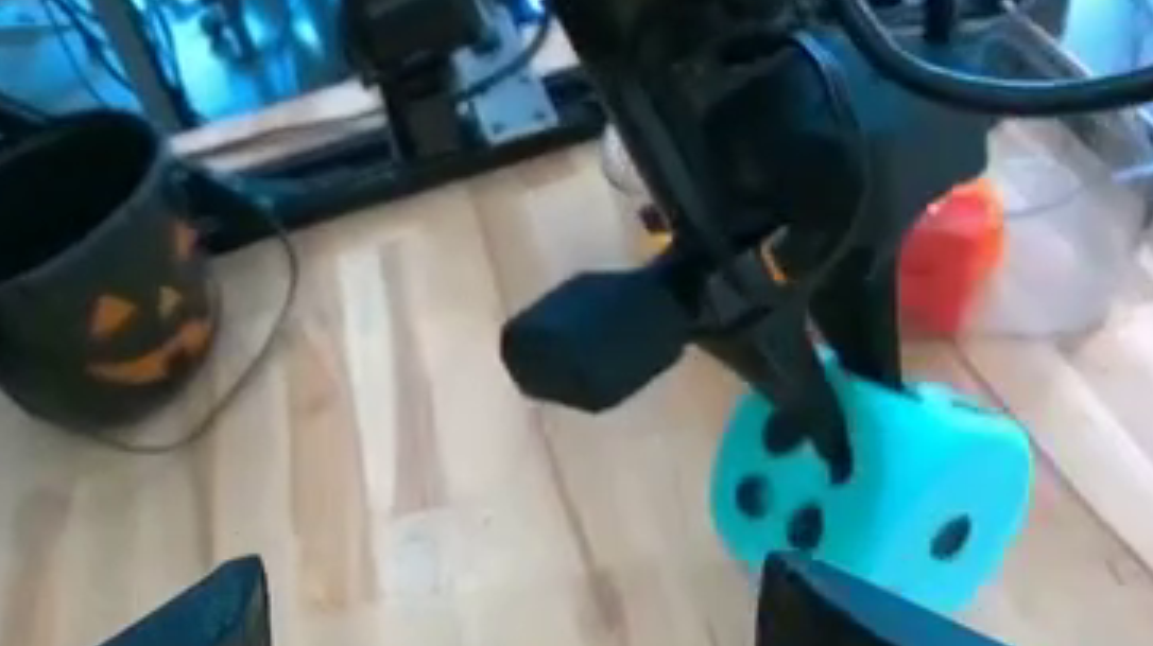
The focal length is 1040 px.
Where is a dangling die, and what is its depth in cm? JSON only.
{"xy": [864, 498], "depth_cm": 34.1}
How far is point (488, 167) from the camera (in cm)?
73.0
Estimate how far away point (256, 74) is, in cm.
277.8
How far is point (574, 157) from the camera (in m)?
0.718
